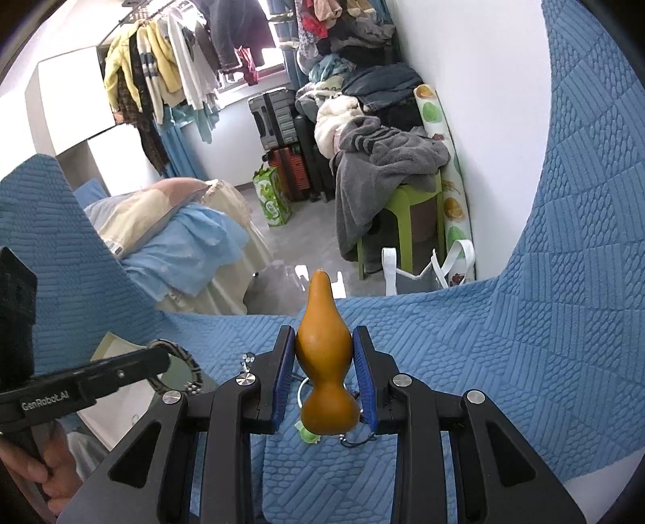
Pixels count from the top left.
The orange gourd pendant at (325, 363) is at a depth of 10.5 centimetres.
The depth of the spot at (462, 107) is 53.1 centimetres.
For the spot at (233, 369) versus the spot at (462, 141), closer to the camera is the spot at (233, 369).
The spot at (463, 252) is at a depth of 49.1 centimetres.
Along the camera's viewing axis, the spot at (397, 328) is 34.7 centimetres out.
